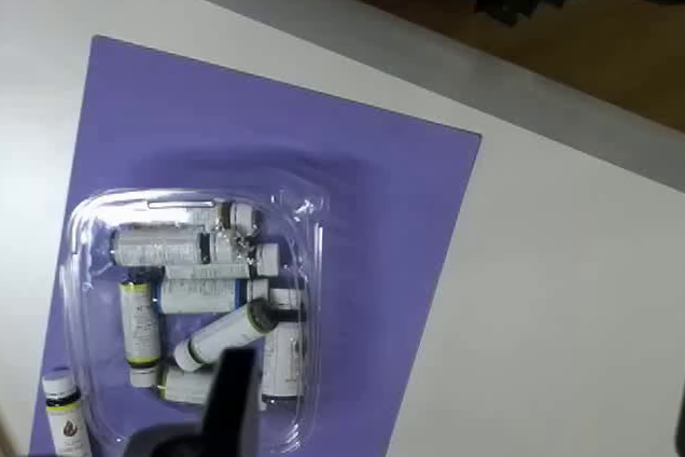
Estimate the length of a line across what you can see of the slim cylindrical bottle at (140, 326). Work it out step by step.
Real size ≈ 8.0 cm
Edge pixels: (135, 276), (147, 387)
Apparent size = √((147 - 135)² + (387 - 276)²) = 112 px
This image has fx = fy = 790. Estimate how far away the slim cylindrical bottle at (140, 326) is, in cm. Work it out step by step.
Distance = focal length · real size / apparent size = 790 · 8.0 / 112 = 56.4 cm
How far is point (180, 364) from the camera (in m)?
0.554
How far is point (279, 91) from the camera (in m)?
0.511
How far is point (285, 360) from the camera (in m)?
0.528
